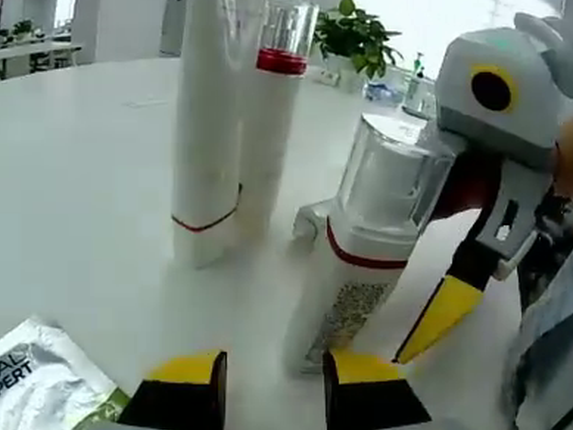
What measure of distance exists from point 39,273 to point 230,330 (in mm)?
126

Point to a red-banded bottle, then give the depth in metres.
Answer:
(279,109), 0.180 metres

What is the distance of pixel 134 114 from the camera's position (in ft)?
1.35

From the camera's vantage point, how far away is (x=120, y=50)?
6.640 feet

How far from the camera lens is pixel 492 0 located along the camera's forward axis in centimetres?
155.5

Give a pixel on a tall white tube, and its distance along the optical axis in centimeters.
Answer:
(212,86), 13.0 centimeters

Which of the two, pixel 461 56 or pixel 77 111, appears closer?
pixel 461 56

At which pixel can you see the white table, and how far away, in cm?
(50, 190), 21.5 cm

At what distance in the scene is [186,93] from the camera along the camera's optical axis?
130mm

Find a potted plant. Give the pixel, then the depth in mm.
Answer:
(355, 34), 1003 mm

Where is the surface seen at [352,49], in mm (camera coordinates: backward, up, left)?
(-1036, 620, -256)

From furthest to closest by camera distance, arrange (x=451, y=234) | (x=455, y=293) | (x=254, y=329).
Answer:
(x=451, y=234)
(x=254, y=329)
(x=455, y=293)

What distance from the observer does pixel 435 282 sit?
0.754 feet

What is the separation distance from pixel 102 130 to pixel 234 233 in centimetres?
26.3

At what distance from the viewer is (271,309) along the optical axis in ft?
0.58

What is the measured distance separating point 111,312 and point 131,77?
27.78 inches

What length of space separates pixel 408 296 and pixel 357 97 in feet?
3.01

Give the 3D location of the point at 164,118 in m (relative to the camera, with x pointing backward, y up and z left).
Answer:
(-0.414, 0.141, 0.177)

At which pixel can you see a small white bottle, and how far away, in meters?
(354, 265), 0.094 meters

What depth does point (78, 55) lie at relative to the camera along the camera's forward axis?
198.4cm

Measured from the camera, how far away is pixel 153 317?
0.493 ft

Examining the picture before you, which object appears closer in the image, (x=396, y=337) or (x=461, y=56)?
(x=461, y=56)
